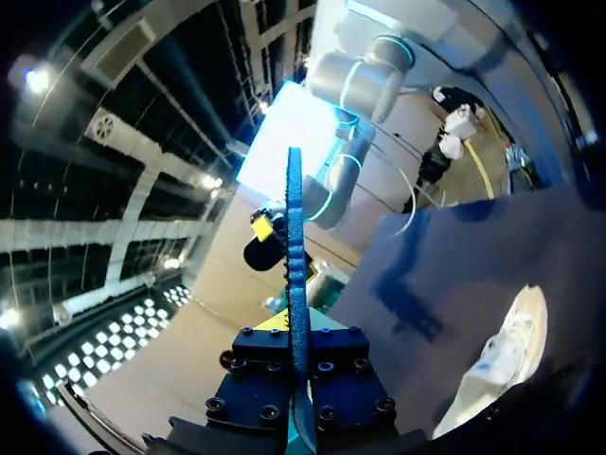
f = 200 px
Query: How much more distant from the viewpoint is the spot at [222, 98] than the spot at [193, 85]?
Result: 1.04 m
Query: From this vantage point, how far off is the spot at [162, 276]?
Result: 5.89 m
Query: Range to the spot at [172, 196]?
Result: 4.87 m
